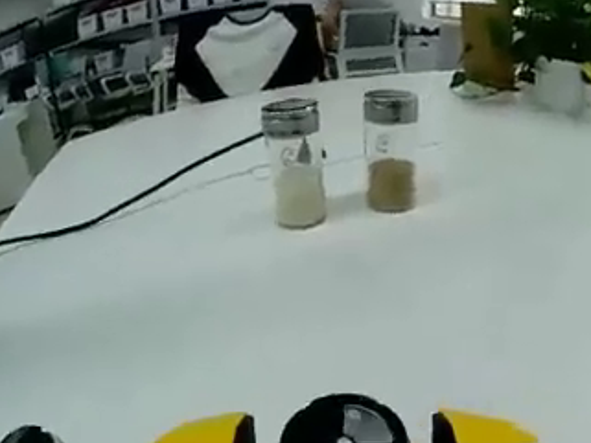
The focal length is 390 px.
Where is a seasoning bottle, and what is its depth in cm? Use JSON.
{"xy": [288, 120], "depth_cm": 32.9}
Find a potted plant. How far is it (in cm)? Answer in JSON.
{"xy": [566, 34], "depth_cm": 66.3}
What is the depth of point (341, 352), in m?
0.257
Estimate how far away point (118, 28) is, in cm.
354.2
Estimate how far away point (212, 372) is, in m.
0.243
